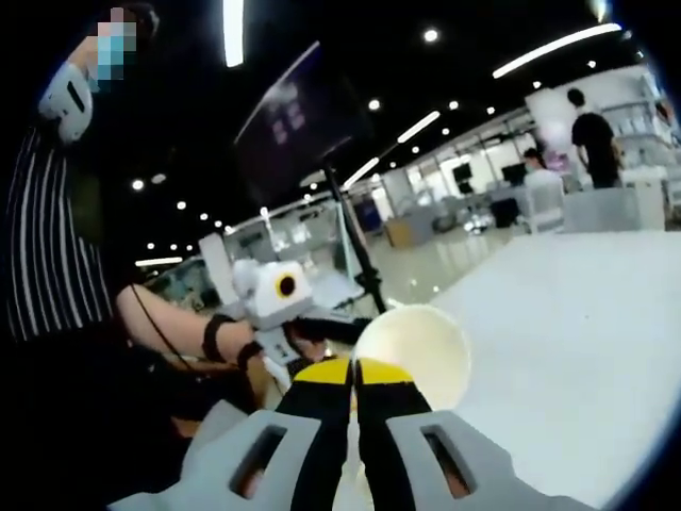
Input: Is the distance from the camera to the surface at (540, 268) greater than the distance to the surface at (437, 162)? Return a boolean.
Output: false
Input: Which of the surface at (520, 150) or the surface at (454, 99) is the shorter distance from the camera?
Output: the surface at (454, 99)
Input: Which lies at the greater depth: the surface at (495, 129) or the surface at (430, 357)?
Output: the surface at (495, 129)
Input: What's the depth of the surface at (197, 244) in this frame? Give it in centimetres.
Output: approximately 555 cm
